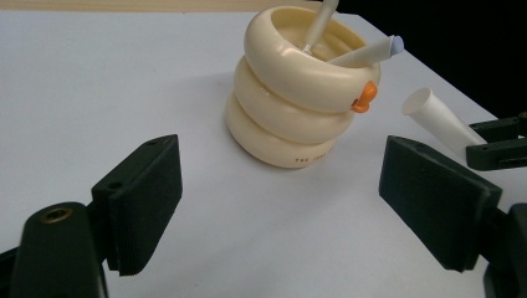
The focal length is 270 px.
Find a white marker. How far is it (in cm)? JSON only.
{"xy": [375, 52], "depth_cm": 16.5}
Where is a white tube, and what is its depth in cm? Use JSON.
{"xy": [425, 108], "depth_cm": 20.7}
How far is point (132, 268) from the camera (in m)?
0.071
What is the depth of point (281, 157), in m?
0.210
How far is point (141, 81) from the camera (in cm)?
24.7
